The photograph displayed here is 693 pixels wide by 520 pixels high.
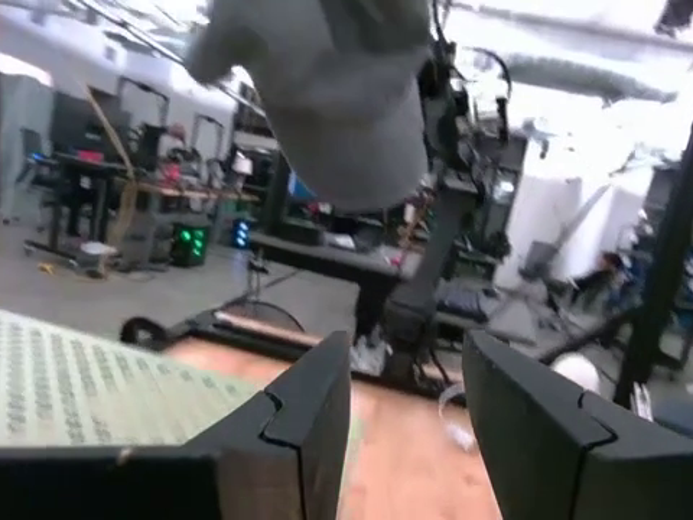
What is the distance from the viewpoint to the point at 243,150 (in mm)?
6084

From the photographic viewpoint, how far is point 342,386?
8.6 cm

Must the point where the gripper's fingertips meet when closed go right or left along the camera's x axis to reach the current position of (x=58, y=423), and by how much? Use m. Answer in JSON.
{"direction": "left", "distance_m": 0.159}

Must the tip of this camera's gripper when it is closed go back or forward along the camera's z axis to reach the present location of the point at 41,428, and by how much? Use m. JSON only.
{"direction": "forward", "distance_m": 0.123}

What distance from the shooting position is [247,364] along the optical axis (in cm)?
74.5

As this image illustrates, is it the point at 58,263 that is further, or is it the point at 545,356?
the point at 58,263

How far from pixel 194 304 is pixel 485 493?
12.200 ft

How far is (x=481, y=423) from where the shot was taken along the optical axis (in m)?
0.092

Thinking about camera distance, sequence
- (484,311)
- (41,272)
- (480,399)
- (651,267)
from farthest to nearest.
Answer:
(41,272) → (484,311) → (651,267) → (480,399)

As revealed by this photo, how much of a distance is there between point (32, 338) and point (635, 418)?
36.4 centimetres

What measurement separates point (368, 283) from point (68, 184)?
14.316 ft

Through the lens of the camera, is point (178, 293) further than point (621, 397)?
Yes

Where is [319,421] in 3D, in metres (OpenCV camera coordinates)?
(-0.004, 0.023, 0.068)

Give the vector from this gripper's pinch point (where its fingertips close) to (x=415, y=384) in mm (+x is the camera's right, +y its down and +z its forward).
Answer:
(101, 188, 664)

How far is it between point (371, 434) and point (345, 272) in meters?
0.636

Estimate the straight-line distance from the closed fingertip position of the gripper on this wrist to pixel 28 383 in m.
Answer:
0.257

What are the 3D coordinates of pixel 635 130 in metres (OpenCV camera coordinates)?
(3.157, -1.409, 4.965)

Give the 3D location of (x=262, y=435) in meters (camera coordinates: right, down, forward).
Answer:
(-0.011, 0.023, 0.061)

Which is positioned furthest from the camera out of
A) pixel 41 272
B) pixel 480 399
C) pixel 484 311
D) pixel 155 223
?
pixel 155 223

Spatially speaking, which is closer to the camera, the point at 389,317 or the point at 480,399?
the point at 480,399

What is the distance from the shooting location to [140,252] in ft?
16.009

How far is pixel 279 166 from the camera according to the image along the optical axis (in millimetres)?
1236

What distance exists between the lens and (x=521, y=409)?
74 mm

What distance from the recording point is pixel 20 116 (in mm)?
5370

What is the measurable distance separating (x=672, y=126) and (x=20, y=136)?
283.78 inches

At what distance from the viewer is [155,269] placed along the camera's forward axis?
16.098ft

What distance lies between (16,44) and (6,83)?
574 mm
